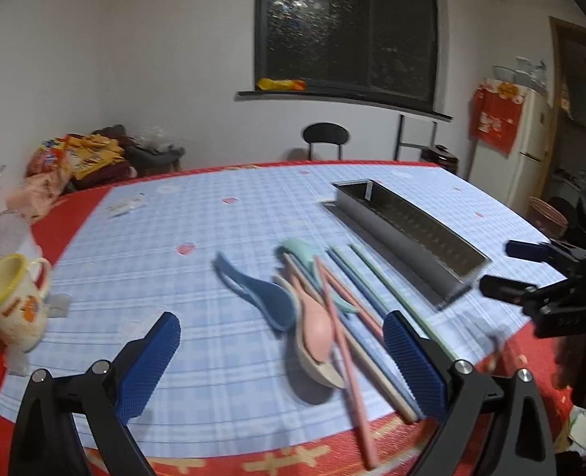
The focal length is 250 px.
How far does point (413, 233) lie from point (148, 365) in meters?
0.414

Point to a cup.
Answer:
[11,305]

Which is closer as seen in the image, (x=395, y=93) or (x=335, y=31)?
(x=335, y=31)

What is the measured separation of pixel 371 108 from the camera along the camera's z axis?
1.402 meters

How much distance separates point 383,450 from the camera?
0.432ft

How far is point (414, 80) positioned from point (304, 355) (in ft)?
6.736

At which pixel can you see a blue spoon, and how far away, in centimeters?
(260, 289), 26.1 centimeters

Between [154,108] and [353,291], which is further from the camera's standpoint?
[154,108]

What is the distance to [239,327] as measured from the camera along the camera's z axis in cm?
23.4

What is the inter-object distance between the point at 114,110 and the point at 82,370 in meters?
1.359

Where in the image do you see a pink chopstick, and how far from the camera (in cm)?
(351, 375), 18.2 cm

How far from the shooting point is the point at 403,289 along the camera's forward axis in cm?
28.7

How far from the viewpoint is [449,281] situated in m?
0.255

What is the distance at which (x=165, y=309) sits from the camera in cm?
24.3

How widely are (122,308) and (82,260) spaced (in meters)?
0.155

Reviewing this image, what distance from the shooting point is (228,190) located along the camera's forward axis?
51.4 cm

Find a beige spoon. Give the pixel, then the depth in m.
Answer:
(320, 371), 0.167 m

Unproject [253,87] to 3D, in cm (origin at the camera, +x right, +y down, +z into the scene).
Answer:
(-20.2, -80.1, 116.9)

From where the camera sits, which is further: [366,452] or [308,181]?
[308,181]

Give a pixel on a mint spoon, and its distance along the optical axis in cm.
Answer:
(303, 250), 31.2 cm

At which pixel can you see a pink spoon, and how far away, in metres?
[318, 322], 0.223 metres

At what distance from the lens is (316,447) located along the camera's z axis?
139mm

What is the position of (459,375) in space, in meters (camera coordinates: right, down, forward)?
(0.052, 0.042, 0.057)
